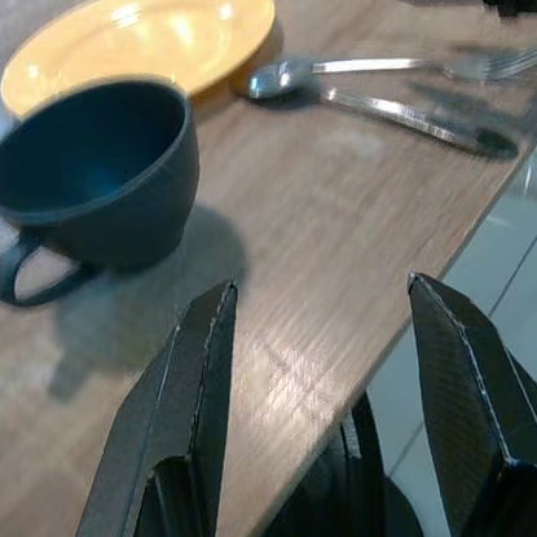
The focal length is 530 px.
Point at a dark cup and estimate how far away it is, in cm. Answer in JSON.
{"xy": [95, 177], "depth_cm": 26.5}
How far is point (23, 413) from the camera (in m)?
0.212
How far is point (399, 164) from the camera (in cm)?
26.8
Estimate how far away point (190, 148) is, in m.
0.220
